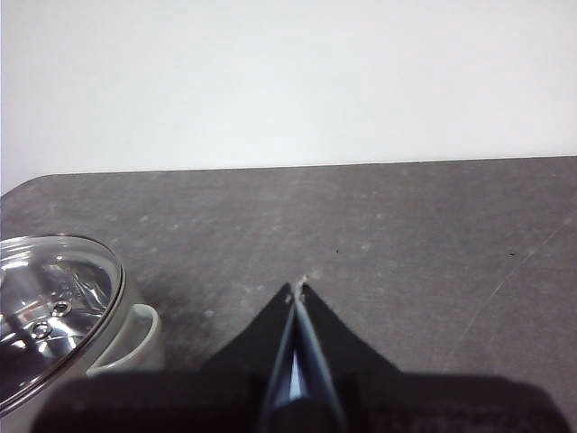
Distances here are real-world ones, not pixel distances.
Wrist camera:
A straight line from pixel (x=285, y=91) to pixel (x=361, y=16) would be 18.5 cm long.
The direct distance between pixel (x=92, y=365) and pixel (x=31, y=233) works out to 56.1 cm.
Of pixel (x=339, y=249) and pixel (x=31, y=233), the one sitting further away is pixel (x=31, y=233).
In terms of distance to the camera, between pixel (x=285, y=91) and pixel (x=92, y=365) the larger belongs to pixel (x=285, y=91).
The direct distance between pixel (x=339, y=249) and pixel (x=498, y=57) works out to 41.4 cm.
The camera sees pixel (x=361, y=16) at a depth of 67.6 cm.
